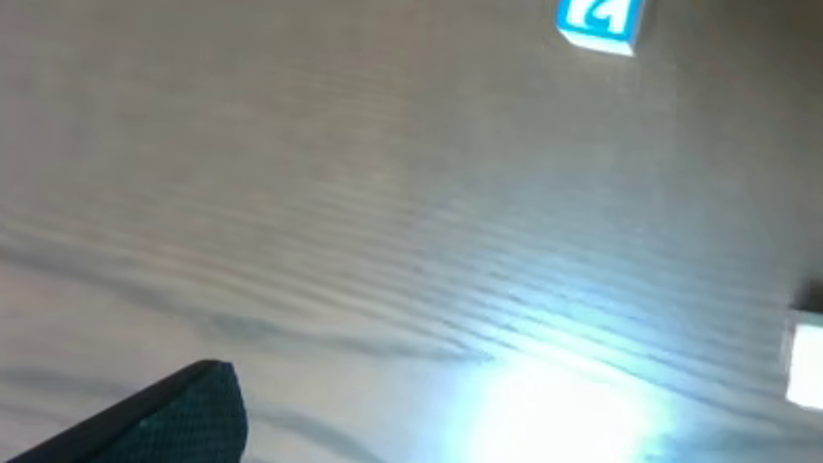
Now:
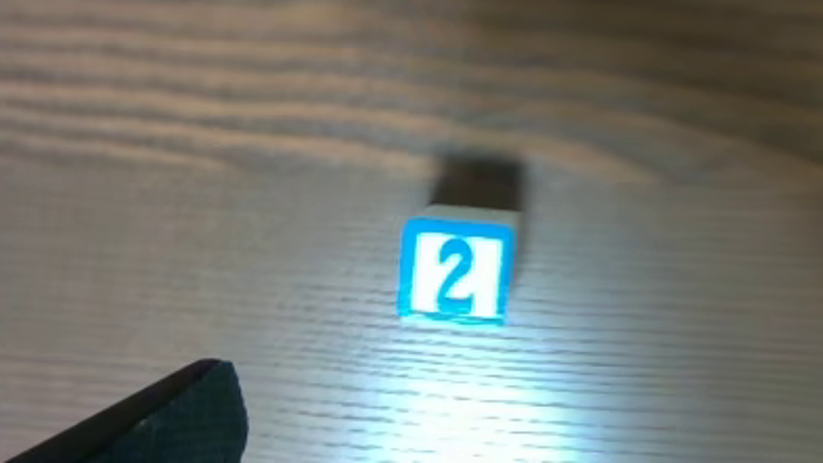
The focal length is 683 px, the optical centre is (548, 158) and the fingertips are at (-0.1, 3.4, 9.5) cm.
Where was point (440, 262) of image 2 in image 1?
out of view
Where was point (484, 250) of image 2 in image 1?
out of view
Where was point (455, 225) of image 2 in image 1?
out of view
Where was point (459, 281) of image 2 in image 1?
[602, 5]
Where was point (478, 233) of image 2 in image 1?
out of view
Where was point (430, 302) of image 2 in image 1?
[580, 18]
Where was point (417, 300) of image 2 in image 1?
[571, 16]
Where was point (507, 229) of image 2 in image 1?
out of view
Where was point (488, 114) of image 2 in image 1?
out of view
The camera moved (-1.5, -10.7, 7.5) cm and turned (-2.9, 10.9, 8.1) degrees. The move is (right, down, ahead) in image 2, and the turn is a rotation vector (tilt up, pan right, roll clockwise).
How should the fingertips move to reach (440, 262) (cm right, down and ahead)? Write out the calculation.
In image 1: out of view, so can't triangulate
Depth ≈ 18.8 cm
Right of the camera = (x - centre x) × depth / focal length = (440 - 548) × 18.8 / 683 = -3.0 cm
Down from the camera = (y - centre y) × depth / focal length = (262 - 158) × 18.8 / 683 = 2.9 cm
Offset = (right, down, depth) - fingertips = (-3.0, 2.9, 18.8) - (-0.1, 3.4, 9.5) = (-2.9, -0.5, 9.3) cm
Between the fingers? no
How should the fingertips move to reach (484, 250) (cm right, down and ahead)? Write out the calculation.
In image 1: out of view, so can't triangulate
Depth ≈ 18.8 cm
Right of the camera = (x - centre x) × depth / focal length = (484 - 548) × 18.8 / 683 = -1.8 cm
Down from the camera = (y - centre y) × depth / focal length = (250 - 158) × 18.8 / 683 = 2.5 cm
Offset = (right, down, depth) - fingertips = (-1.8, 2.5, 18.8) - (-0.1, 3.4, 9.5) = (-1.7, -0.9, 9.3) cm
Between the fingers? no
